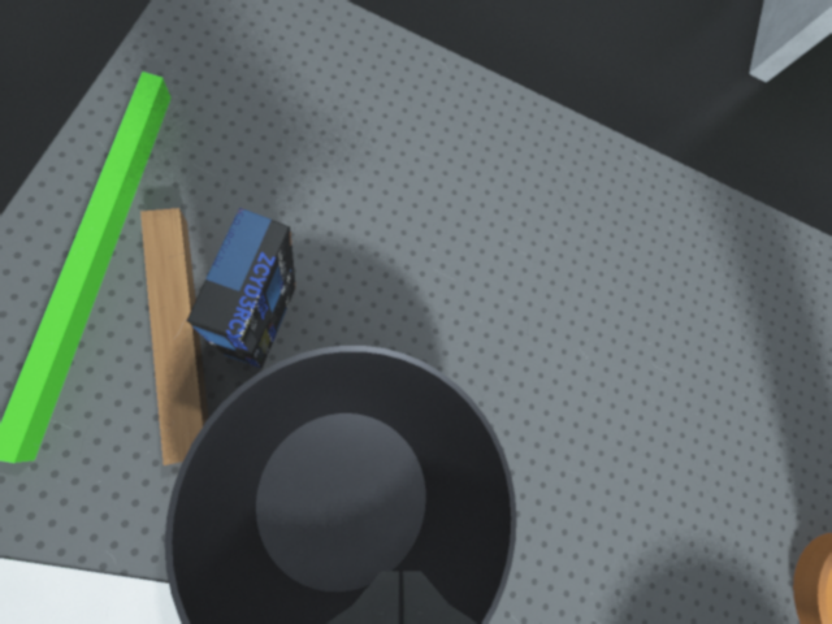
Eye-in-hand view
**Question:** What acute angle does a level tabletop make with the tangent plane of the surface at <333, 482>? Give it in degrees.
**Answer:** about 0°

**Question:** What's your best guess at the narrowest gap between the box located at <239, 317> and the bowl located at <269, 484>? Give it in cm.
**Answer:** about 1.2 cm

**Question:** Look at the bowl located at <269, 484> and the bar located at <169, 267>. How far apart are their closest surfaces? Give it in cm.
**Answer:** about 1.8 cm

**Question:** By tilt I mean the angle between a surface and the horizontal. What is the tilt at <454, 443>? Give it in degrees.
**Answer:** about 65°

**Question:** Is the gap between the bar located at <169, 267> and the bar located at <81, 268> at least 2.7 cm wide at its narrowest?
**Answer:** no

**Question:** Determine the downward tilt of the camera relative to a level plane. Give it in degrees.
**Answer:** about 72°

